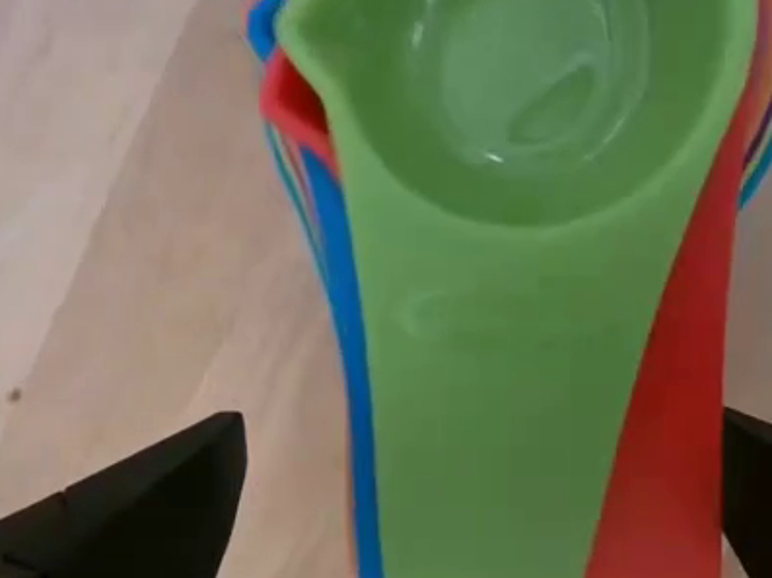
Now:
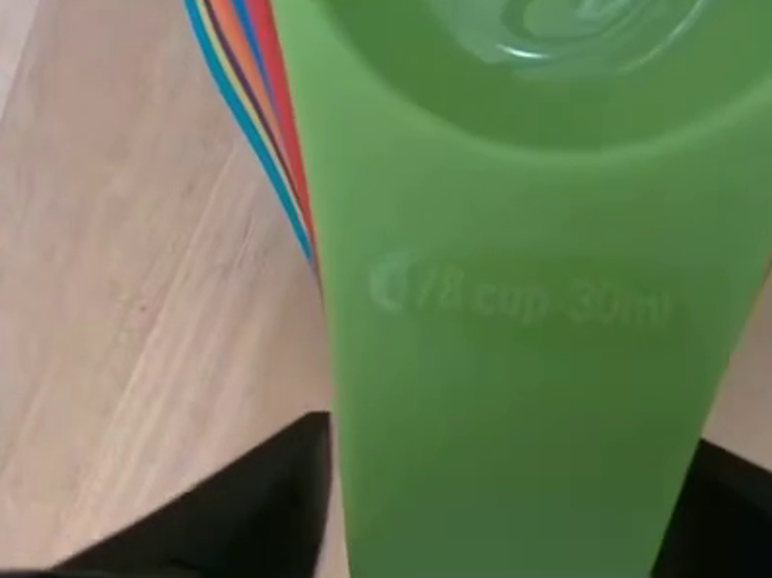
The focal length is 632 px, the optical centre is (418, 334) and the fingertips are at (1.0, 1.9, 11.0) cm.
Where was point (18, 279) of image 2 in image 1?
[117, 307]
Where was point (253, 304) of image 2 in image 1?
[300, 329]
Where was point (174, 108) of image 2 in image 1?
[250, 175]
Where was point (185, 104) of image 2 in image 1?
[259, 174]
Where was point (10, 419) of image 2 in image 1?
[99, 420]
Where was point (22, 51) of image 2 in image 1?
[135, 133]
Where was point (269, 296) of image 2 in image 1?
[313, 324]
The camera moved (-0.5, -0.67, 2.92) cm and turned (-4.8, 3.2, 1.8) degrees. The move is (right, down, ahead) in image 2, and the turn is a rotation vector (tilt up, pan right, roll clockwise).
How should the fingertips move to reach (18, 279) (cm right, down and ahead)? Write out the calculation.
Match in image 1: (117, 307)
Lens distortion: small
Corrected for the turn = (117, 307) rotated by (4.8, -3.2, -1.8) degrees = (69, 262)
Parallax in x = 69 − 18 = 51 px
Pixels from centre = 69 − 418 = -349 px
Depth = (focal length × move right − pixels from centre × move ahead) ÷ parallax = (632 × (-0.5) − (-349) × 2.92) ÷ 51 = (-316 − (-1019.08)) ÷ 51 = 703.08 ÷ 51 = 13.8 cm
Right of the camera = (x − centre x) × depth ÷ focal length = (18 − 418) × 13.8 ÷ 632 = -8.7 cm
Down from the camera = (y − centre y) × depth ÷ focal length = (279 − 334) × 13.8 ÷ 632 = -1.2 cm
From the fingertips = (right, down, depth) − fingertips = (-8.7, -1.2, 13.8) − (1.0, 1.9, 11.0) = (-9.7, -3.1, 2.8) cm
Between the fingers? no
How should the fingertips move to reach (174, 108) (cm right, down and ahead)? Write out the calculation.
Match in image 1: (250, 175)
Lens distortion: small
Corrected for the turn = (250, 175) rotated by (4.8, -3.2, -1.8) degrees = (201, 120)
Parallax in x = 201 − 174 = 27 px
Pixels from centre = 201 − 418 = -217 px
Depth = (focal length × move right − pixels from centre × move ahead) ÷ parallax = (632 × (-0.5) − (-217) × 2.92) ÷ 27 = (-316 − (-633.64)) ÷ 27 = 317.64 ÷ 27 = 11.8 cm
Right of the camera = (x − centre x) × depth ÷ focal length = (174 − 418) × 11.8 ÷ 632 = -4.6 cm
Down from the camera = (y − centre y) × depth ÷ focal length = (108 − 334) × 11.8 ÷ 632 = -4.2 cm
From the fingertips = (right, down, depth) − fingertips = (-4.6, -4.2, 11.8) − (1.0, 1.9, 11.0) = (-5.6, -6.1, 0.8) cm
Between the fingers? no
